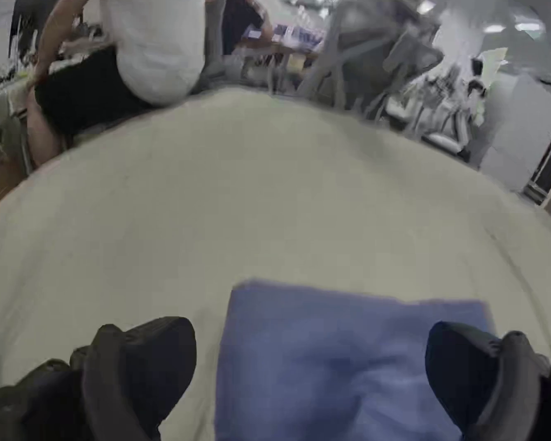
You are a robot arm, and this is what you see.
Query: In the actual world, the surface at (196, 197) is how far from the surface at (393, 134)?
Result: Looks like 929 millimetres.
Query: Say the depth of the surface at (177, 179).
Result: I'd say 341 millimetres.
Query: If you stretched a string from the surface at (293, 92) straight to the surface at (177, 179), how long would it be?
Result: My estimate is 930 millimetres.
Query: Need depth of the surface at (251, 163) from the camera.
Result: Around 420 millimetres.
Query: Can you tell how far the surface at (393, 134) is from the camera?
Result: 903 millimetres.
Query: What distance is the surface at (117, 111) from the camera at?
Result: Maybe 552 millimetres.
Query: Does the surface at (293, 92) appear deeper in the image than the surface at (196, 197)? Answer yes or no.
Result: yes
